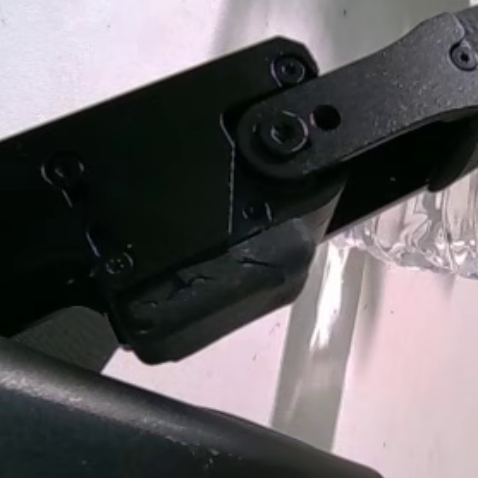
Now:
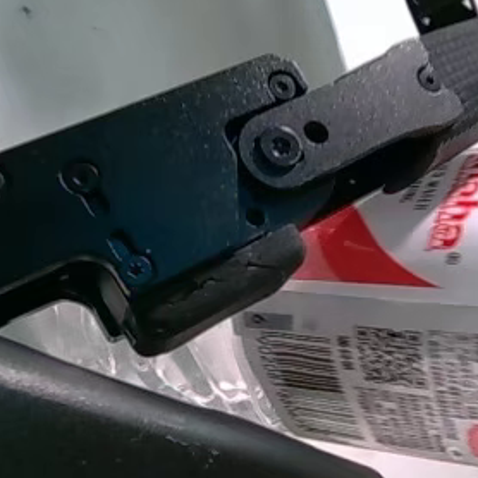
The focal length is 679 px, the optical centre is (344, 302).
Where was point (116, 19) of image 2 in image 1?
out of view
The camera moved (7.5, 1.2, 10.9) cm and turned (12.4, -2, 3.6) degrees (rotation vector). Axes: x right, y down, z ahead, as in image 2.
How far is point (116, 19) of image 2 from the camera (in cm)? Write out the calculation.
In image 1: out of view, so can't triangulate
Depth ≈ 17.3 cm
